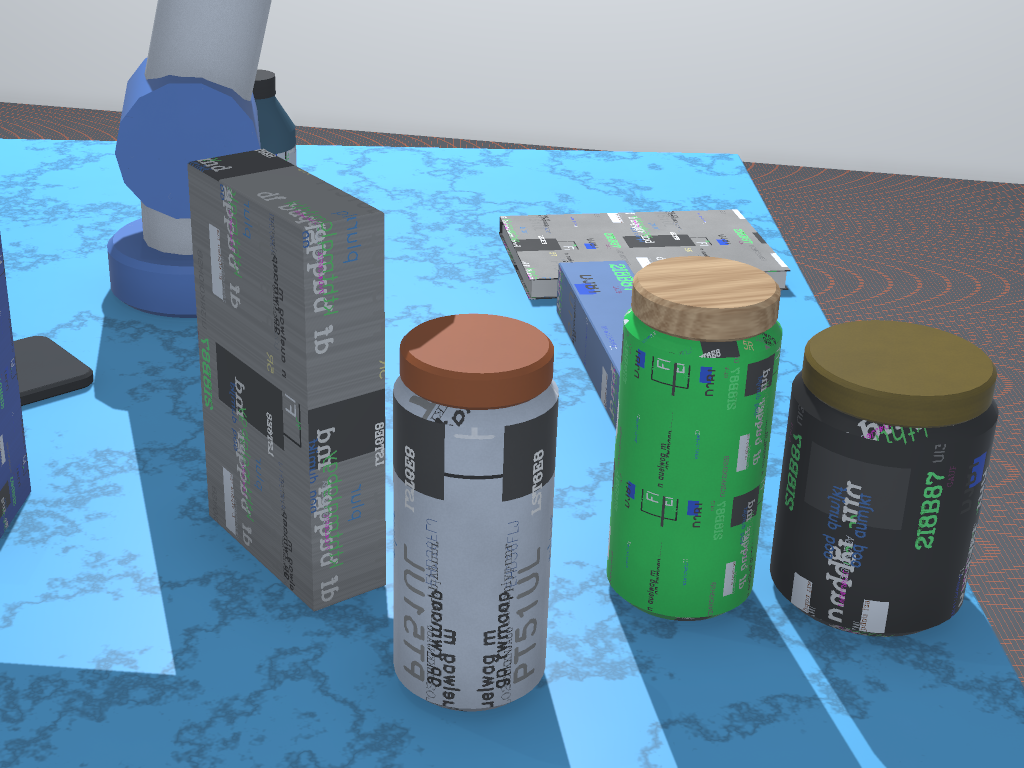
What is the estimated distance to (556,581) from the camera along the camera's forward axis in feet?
2.37

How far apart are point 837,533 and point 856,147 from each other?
10.687 feet

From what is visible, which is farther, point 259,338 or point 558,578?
point 558,578

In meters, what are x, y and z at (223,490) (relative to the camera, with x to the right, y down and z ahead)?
(-0.138, 0.051, 0.742)

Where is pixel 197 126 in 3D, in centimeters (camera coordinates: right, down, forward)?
(-18.9, -15.5, 93.4)

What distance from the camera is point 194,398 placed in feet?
2.88

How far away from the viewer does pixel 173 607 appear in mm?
693

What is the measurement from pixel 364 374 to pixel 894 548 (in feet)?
0.78

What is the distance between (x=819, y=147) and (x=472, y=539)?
3.36m

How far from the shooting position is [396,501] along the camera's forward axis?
60.8cm

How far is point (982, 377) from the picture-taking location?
0.66 m

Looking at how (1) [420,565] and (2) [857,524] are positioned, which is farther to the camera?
(2) [857,524]

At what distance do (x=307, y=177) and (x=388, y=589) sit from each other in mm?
191

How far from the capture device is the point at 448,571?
598 mm

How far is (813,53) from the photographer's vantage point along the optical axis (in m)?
3.71

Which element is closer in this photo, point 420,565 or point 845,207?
point 420,565

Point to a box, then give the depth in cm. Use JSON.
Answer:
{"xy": [292, 370], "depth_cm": 65.1}

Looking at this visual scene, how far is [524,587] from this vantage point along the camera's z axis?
60.9 cm

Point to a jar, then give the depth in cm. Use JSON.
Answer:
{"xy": [473, 509], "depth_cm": 58.5}
